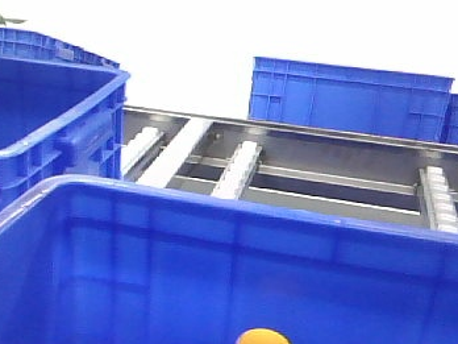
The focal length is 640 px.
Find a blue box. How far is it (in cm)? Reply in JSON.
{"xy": [292, 92], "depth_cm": 113.7}
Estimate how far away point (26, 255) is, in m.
0.41
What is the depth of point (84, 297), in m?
0.49
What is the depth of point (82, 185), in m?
0.45
